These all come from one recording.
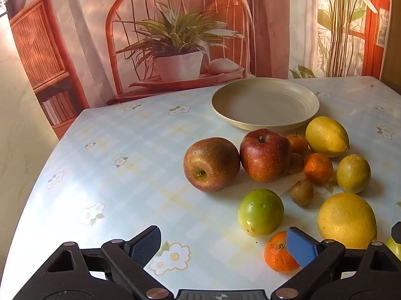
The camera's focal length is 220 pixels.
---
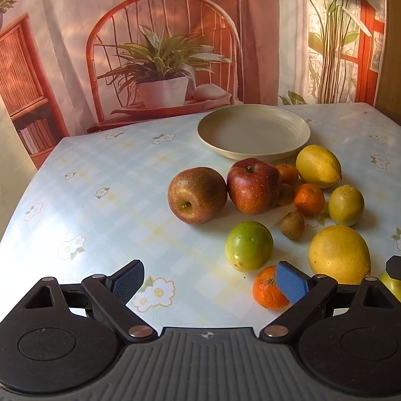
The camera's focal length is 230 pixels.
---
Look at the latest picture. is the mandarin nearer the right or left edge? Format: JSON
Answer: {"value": "right"}
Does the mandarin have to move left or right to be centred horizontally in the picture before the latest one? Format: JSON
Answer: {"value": "left"}
